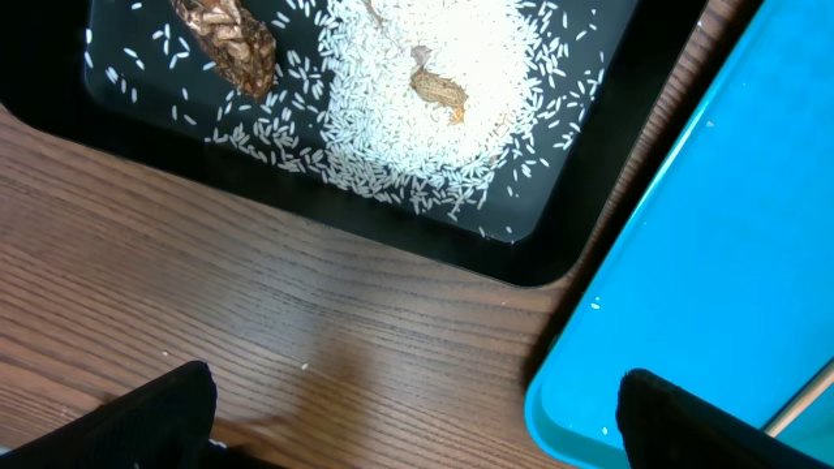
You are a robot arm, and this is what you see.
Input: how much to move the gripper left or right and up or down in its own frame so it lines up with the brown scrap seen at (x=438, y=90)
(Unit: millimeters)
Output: right: 10 mm and up: 45 mm
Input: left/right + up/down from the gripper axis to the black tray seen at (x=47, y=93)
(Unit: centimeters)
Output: left: 16.7 cm and up: 4.7 cm
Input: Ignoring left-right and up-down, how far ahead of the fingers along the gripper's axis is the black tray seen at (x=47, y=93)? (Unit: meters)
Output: 0.127 m
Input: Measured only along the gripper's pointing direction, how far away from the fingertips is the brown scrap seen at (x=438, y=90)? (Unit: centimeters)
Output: 14.6 cm
